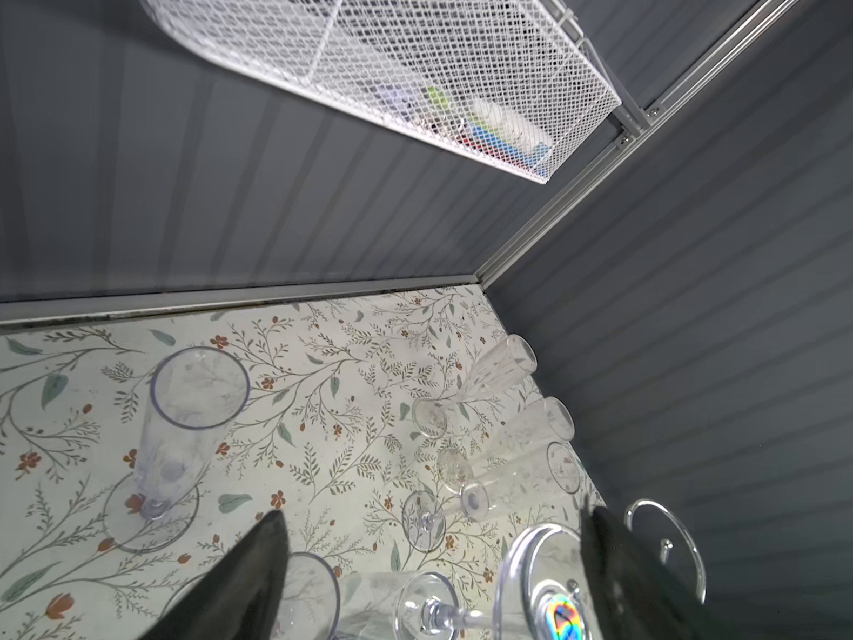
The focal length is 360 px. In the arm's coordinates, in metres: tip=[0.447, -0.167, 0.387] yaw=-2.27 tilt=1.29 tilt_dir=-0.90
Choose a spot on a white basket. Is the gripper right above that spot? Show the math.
White basket: pixel (465, 71)
Going straight down, the gripper lands: below the picture
Offset right in the picture ≈ 0.005 m
Offset up in the picture ≈ 0.284 m
Picture right, in the arm's axes = (cos(yaw), sin(yaw)) = (cos(-2.27), sin(-2.27)) = (-0.644, -0.765)
Picture up, in the arm's axes = (-sin(yaw), cos(yaw)) = (0.765, -0.644)
Move = offset right * picture right + offset up * picture up = 0.005 * (-0.644, -0.765) + 0.284 * (0.765, -0.644) = (0.214, -0.187) m
Target = tip + move = (0.447, -0.167) + (0.214, -0.187) = (0.661, -0.354) m
Distance to move = sqrt(0.214^2 + (-0.187)^2) = 0.284 m
Lined up (within 0.02 m)? 0.284 >= 0.02, so no
